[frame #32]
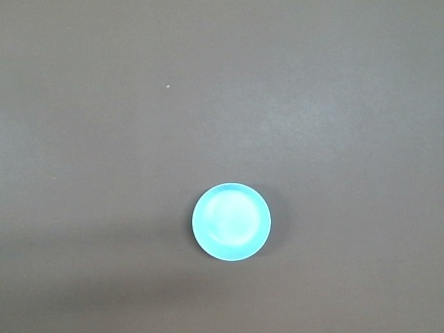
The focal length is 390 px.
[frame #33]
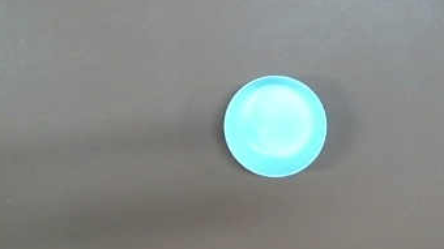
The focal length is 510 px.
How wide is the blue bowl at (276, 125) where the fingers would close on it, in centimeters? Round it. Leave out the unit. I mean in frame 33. 12
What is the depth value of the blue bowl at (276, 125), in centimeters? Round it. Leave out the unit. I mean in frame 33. 63
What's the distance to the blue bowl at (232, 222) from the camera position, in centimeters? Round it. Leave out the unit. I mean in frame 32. 64
